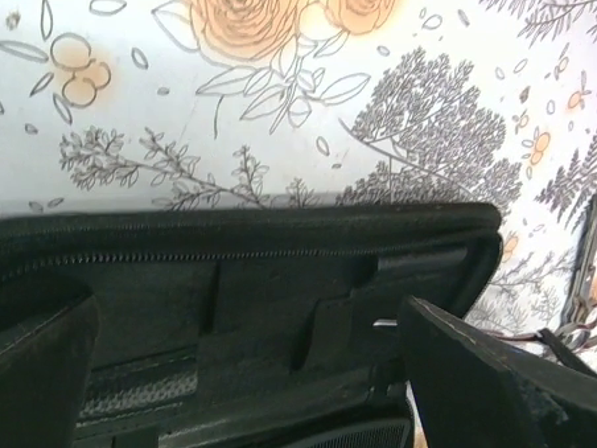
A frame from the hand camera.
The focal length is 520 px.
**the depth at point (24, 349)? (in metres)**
0.099

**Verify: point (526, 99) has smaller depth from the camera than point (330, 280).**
no

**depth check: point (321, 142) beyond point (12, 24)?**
yes

